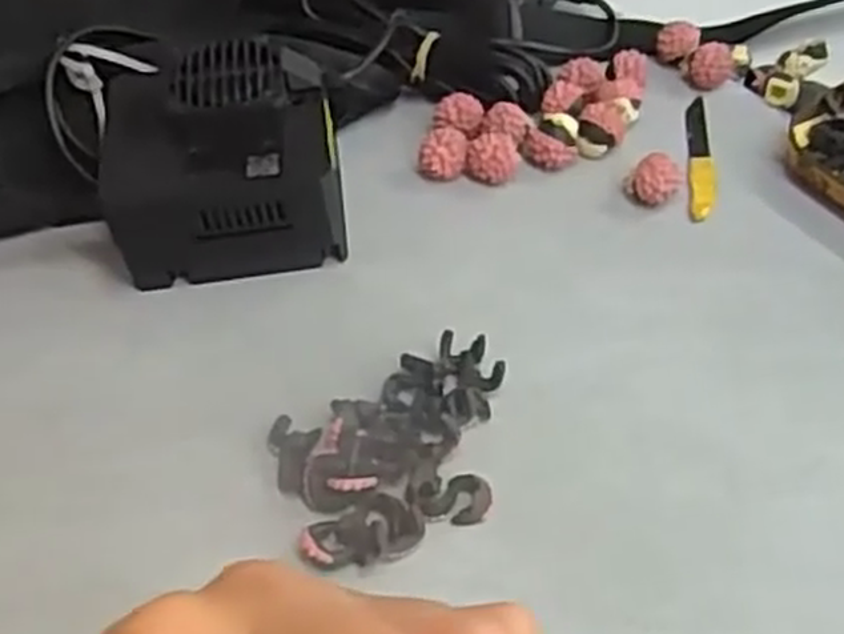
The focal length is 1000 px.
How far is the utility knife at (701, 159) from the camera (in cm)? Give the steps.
Edges: (698, 96), (703, 220)
Physical size across the line of sight ~ 5.2 cm
Size in pixels = sqrt((703 - 698)**2 + (220 - 96)**2) = 124 px
Depth = focal length * physical size / size in pixels = 1000 * 5.2 / 124 = 41.9 cm
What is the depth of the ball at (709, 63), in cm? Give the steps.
Edges: (684, 67), (735, 67)
Physical size across the line of sight ~ 2.3 cm
Size in pixels = 735 - 684 = 51 px
Depth = focal length * physical size / size in pixels = 1000 * 2.3 / 51 = 45.1 cm
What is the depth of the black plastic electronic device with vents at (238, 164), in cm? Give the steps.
Edges: (222, 40), (222, 280)
Physical size across the line of sight ~ 8.8 cm
Size in pixels = 280 - 40 = 240 px
Depth = focal length * physical size / size in pixels = 1000 * 8.8 / 240 = 36.7 cm
